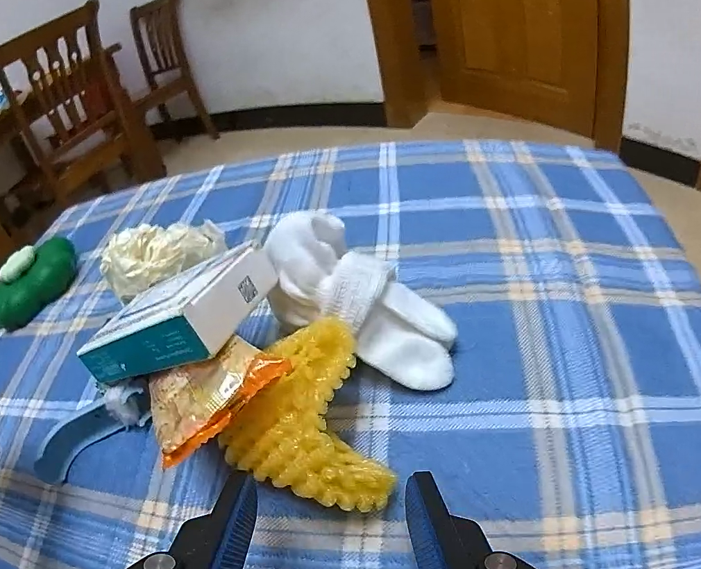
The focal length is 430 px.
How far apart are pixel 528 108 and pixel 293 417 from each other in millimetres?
2003

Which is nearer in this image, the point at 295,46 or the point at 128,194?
the point at 128,194

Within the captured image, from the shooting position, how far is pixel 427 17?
186.0 centimetres

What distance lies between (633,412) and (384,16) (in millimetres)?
1777

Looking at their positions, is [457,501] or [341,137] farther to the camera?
[341,137]

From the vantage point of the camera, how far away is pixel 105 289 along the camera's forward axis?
268 mm

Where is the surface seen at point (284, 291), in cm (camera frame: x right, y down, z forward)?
(-2.5, 0.2, 16.5)

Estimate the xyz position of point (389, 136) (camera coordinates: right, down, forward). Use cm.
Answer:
(16.6, -64.6, 177.6)

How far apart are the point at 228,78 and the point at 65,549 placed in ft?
7.374

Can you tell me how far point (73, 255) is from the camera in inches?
11.95

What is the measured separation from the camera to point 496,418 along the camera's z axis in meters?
0.148

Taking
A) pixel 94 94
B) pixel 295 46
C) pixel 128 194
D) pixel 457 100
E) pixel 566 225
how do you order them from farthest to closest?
pixel 457 100
pixel 295 46
pixel 94 94
pixel 128 194
pixel 566 225

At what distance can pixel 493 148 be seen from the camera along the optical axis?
0.318 metres

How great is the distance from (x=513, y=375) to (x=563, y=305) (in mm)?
50

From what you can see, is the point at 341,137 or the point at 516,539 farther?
the point at 341,137

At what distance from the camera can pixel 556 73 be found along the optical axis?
1532 mm

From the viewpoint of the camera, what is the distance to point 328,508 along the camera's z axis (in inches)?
5.21

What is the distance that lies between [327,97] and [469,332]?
1929 millimetres

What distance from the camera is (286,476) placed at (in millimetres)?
115

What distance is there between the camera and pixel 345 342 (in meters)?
0.139

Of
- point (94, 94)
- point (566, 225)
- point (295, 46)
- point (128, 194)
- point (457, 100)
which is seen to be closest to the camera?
point (566, 225)

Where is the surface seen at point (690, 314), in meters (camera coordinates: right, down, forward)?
(0.172, 0.005, 0.168)

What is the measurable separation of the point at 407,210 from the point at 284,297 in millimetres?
126
